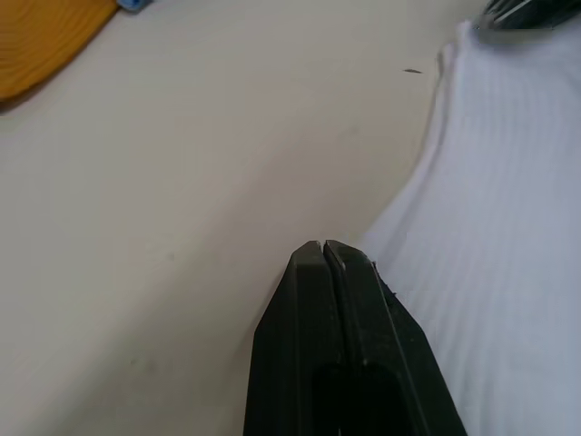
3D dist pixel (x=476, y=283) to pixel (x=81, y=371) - 10 cm
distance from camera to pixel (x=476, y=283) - 10 cm
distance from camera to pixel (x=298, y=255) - 9 cm
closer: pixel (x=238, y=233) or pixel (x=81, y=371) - Pixel (x=81, y=371)
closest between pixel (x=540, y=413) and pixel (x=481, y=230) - Pixel (x=540, y=413)
